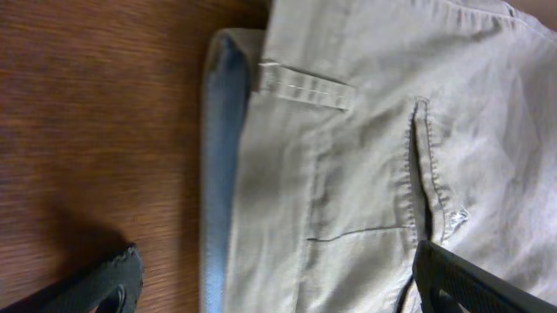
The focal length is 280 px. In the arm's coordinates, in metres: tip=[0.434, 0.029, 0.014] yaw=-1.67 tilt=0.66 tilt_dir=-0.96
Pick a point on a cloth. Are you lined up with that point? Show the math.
Cloth: at (399, 139)
Spot straight below the gripper: (244, 234)
Error right in the picture ≈ 0.102 m
Error up in the picture ≈ 0.042 m
Picture right, in the arm's axes = (cos(yaw), sin(yaw)) = (cos(-1.67), sin(-1.67)) = (-0.099, -0.995)
Picture up, in the arm's axes = (-sin(yaw), cos(yaw)) = (0.995, -0.099)
Move = error right × picture right + error up × picture up = 0.102 × (-0.099, -0.995) + 0.042 × (0.995, -0.099) = (0.032, -0.106) m
Goal = tip + move = (0.434, 0.029) + (0.032, -0.106) = (0.466, -0.077) m
Distance to move = √(0.032² + (-0.106)²) = 0.111 m
Lined up (within 0.02 m)? 0.111 ≥ 0.02, so no
